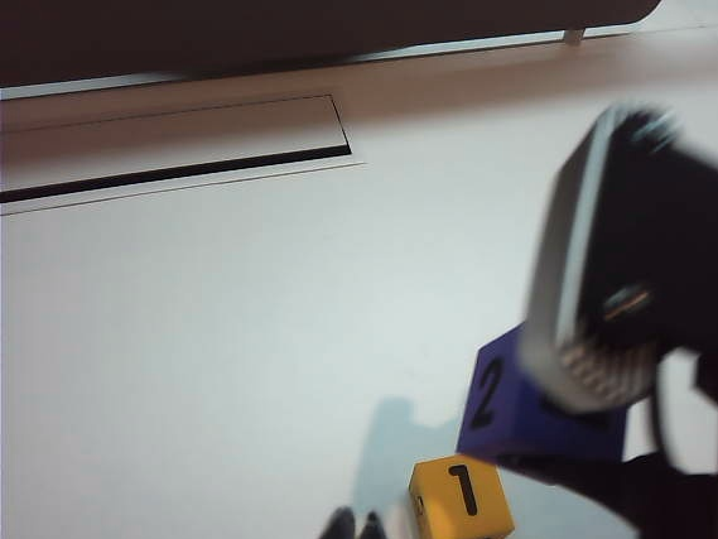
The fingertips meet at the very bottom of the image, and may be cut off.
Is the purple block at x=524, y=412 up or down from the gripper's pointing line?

Go down.

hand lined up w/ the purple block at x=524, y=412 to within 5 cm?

No

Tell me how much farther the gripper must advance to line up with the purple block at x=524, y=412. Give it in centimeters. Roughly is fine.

That'd be 12 cm.

